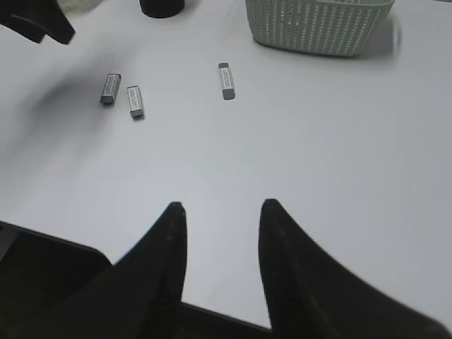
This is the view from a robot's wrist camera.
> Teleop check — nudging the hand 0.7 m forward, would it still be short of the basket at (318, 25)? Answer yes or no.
No.
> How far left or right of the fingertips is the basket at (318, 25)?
0.129 m to the right.
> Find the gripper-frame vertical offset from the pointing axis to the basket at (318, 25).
0.041 m up.
